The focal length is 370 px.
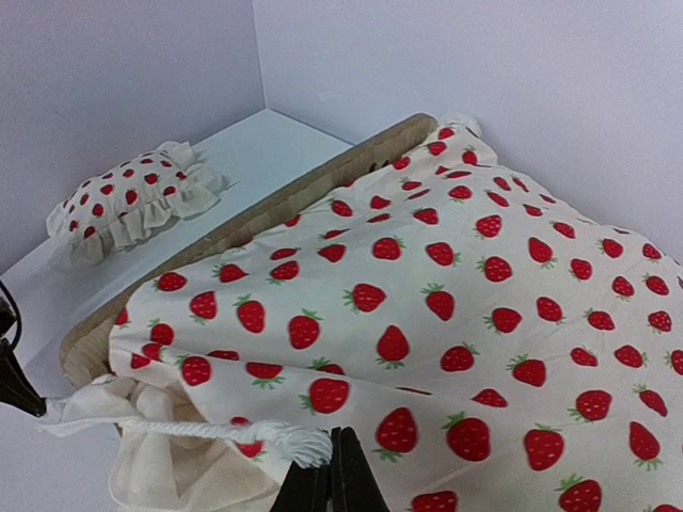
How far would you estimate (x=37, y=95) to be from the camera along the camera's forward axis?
351 mm

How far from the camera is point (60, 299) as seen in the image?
376 millimetres

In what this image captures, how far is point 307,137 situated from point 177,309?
46.5cm

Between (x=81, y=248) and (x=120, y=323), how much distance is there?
0.929 ft

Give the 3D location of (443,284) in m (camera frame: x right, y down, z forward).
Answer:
(0.061, 0.015, 0.197)

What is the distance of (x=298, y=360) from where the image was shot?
17.4cm

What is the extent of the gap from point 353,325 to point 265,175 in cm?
38.8

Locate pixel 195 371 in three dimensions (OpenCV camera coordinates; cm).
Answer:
(-6.1, 5.0, 14.8)

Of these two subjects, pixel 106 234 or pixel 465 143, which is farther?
pixel 106 234

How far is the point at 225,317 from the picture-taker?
0.182 meters

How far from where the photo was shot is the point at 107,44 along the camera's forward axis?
15.43 inches

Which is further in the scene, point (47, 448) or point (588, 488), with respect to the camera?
point (47, 448)

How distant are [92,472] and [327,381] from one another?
28.3 centimetres

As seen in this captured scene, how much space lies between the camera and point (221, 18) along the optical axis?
51.0 cm

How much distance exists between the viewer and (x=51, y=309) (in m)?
0.364

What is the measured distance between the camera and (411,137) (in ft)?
1.066

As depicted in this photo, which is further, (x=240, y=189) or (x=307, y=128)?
(x=307, y=128)
